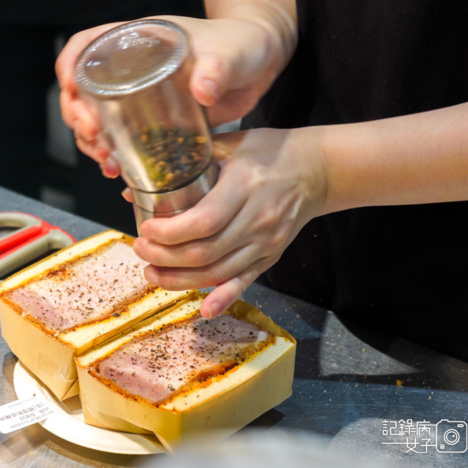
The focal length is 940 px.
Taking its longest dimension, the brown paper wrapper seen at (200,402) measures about 4.9 inches.
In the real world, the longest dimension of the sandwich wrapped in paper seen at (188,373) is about 5.1 inches.
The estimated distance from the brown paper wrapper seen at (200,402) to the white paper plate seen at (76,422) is 3.3 inches.
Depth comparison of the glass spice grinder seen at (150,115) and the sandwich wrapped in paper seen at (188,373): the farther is the sandwich wrapped in paper.
